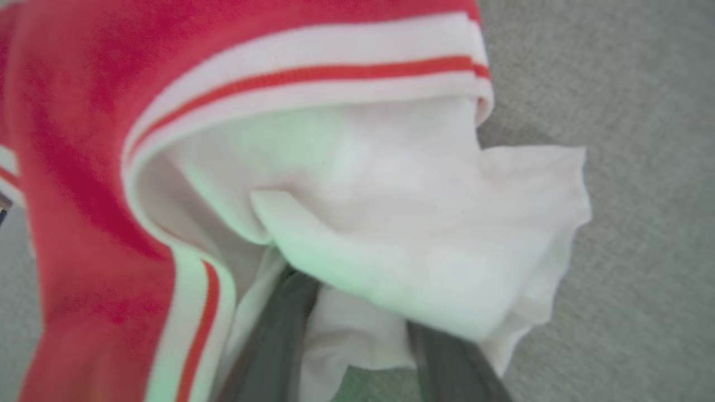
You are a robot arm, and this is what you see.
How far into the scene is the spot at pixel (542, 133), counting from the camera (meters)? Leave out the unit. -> 0.083
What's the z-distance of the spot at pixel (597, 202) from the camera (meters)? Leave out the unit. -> 0.081
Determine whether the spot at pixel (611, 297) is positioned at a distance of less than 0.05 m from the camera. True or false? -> false
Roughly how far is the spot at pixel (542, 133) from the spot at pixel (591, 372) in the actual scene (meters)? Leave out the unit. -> 0.073
